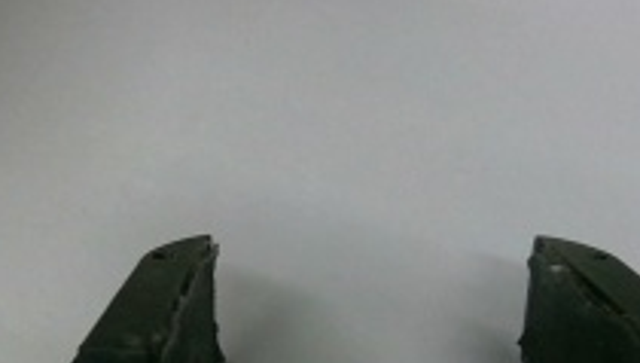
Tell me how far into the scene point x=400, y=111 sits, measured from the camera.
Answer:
14.1 cm
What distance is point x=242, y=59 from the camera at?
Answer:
15.2 cm
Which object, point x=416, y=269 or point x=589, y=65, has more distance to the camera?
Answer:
Point x=589, y=65
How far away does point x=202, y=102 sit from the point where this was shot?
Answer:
14.5 cm
